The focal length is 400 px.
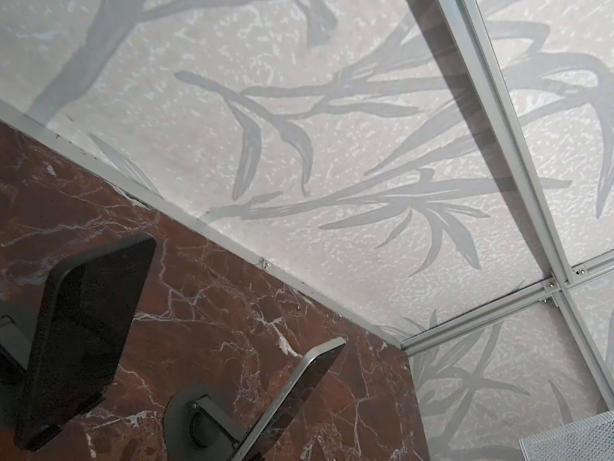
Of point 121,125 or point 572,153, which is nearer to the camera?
point 121,125

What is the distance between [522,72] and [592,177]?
0.262 meters

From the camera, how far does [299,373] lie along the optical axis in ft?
1.082

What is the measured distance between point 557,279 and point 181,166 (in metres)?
0.724

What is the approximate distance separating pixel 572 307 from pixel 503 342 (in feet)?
0.527

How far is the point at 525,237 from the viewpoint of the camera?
2.290 ft

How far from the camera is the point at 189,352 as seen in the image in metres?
0.448

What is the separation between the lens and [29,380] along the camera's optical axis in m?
0.257

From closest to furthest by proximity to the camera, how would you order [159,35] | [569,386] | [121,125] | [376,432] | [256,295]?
1. [159,35]
2. [121,125]
3. [256,295]
4. [376,432]
5. [569,386]

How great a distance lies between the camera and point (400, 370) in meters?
0.845

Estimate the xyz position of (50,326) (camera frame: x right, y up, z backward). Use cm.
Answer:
(-13.8, -5.0, -24.1)

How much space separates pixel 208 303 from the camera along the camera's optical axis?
501 mm

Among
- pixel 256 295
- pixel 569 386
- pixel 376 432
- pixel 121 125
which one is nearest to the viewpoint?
pixel 121 125

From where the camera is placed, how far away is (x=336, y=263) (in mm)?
701

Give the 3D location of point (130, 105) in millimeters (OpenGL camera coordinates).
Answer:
(-179, 120, -458)

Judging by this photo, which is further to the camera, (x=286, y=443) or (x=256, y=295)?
(x=256, y=295)

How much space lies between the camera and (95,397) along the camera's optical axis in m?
0.332

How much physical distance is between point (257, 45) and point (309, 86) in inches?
2.61

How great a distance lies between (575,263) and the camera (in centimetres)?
77.2

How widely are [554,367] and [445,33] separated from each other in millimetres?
666

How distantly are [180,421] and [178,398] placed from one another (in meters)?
0.021

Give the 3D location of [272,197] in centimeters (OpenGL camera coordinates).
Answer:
(-4.3, 4.1, -57.2)

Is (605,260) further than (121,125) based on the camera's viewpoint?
Yes
